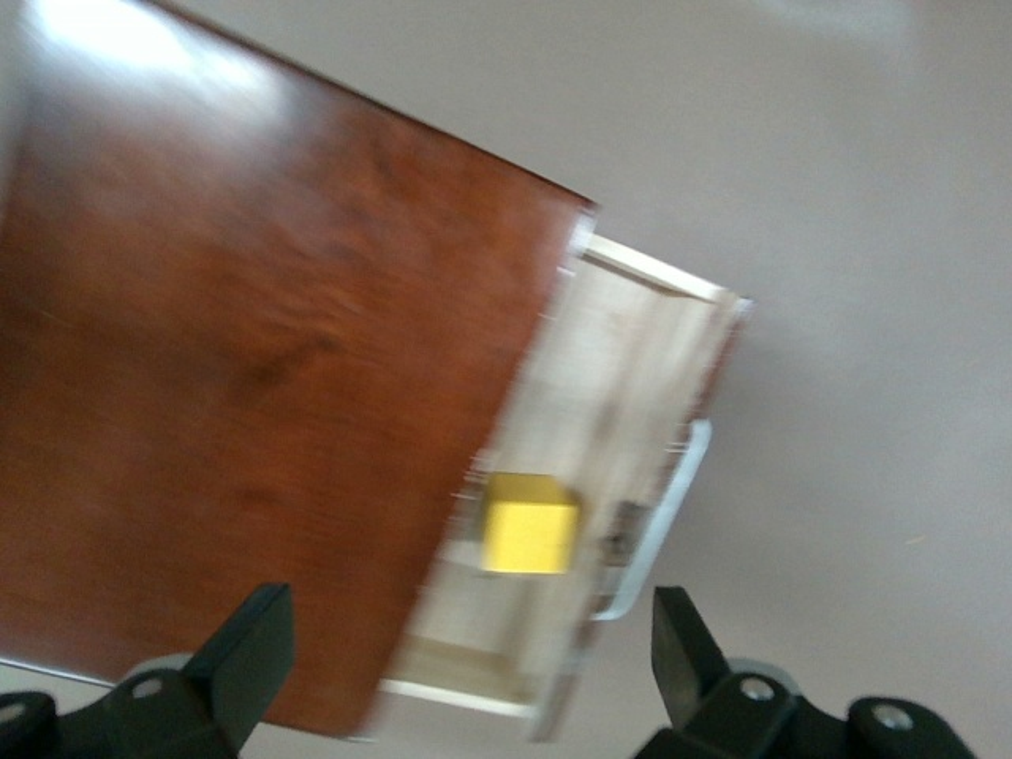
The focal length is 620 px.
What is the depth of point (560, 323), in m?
0.417
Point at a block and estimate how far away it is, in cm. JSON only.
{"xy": [528, 525], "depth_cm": 39.0}
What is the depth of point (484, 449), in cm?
33.0
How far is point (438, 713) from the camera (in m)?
0.614
